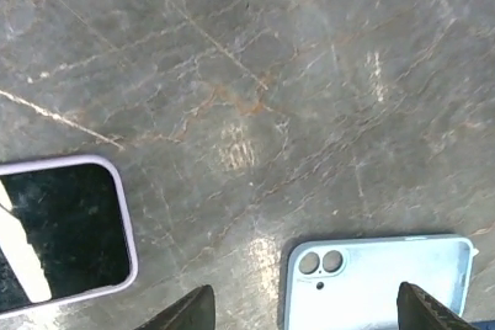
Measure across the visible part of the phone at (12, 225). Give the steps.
True size: about 7.4 cm
Edge pixels: (3, 165), (25, 309)
Size in the image = sqrt((25 - 3)^2 + (309 - 165)^2) = 146 px
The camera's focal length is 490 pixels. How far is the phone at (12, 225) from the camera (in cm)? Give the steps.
Distance = focal length * true size / size in the image = 490 * 7.4 / 146 = 24.8 cm
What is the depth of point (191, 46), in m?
0.262
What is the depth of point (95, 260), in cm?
25.7
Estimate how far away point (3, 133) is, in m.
0.235
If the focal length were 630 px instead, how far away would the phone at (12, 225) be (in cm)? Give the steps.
Distance = focal length * true size / size in the image = 630 * 7.4 / 146 = 31.9 cm
